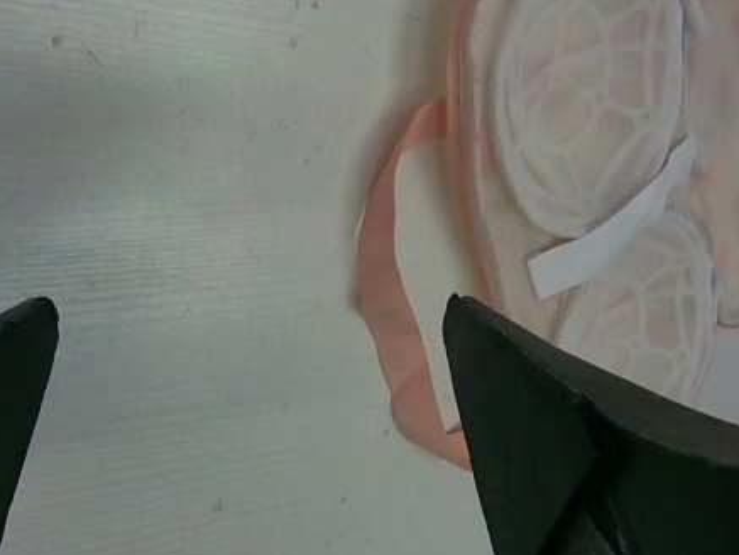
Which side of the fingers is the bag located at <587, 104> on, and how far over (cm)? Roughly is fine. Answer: 15 right
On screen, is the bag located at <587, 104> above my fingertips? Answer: yes
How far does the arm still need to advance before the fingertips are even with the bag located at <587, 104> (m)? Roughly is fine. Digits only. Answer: 0.16
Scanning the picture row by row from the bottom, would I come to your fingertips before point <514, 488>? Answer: no
